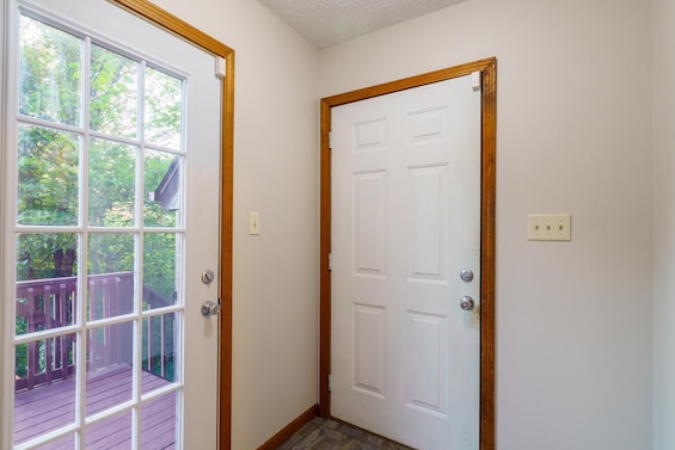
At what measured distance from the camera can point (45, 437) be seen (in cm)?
99

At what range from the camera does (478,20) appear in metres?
1.68

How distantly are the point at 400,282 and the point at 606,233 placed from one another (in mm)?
924

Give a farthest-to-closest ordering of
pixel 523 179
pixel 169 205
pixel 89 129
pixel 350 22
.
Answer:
pixel 350 22 > pixel 523 179 > pixel 169 205 > pixel 89 129

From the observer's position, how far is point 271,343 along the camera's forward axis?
5.95 ft

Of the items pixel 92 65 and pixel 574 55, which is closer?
pixel 92 65

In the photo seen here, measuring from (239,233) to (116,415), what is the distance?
83 centimetres

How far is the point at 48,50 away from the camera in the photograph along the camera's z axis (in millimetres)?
993

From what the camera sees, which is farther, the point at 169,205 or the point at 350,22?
the point at 350,22

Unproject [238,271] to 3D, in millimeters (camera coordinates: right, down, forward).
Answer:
(-477, 224, 1611)

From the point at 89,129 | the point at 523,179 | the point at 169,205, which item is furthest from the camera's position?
the point at 523,179

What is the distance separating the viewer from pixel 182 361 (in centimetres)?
136

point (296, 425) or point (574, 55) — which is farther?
point (296, 425)

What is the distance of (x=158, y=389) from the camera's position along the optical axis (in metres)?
1.28

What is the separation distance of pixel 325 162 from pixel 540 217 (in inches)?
46.5

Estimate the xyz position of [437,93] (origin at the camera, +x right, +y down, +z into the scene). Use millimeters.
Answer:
(515, -676, 1755)

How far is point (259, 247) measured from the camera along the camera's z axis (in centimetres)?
174

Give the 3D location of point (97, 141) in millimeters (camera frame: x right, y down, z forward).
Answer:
(-801, -279, 1105)

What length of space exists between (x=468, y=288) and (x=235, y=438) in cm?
133

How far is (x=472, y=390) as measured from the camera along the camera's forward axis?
1.67 m

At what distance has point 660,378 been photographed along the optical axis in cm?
128

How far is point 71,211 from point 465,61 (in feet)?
5.87

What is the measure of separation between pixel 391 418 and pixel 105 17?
7.28ft
